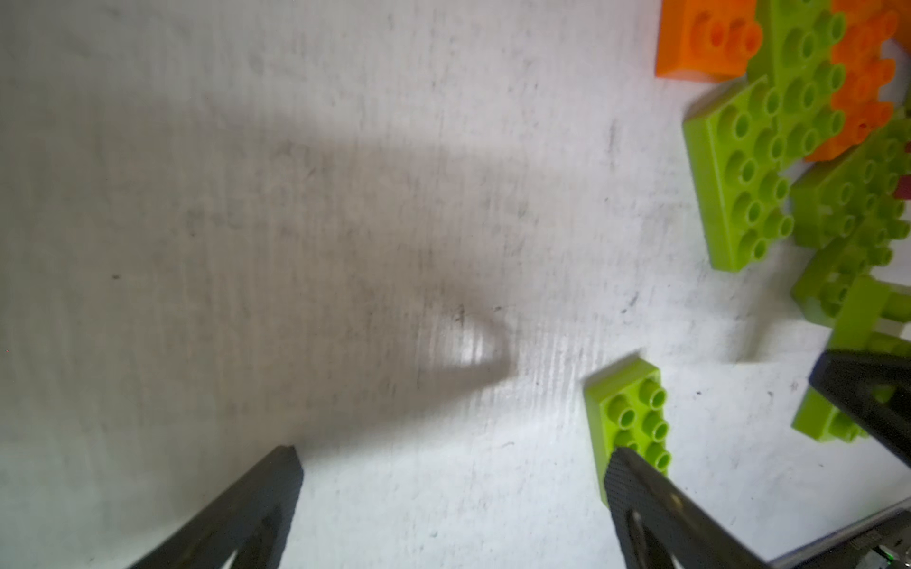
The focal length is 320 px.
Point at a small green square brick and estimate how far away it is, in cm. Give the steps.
Location: (624, 396)
Edges: (591, 436), (667, 424)
Size in the image = sqrt((667 - 591)^2 + (436 - 424)^2) = 77 px
Physical size: about 3.1 cm
Depth = focal length * physical size / size in the image = 320 * 3.1 / 77 = 12.9 cm
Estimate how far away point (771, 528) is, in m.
0.217
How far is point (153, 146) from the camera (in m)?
0.071
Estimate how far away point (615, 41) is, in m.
0.102
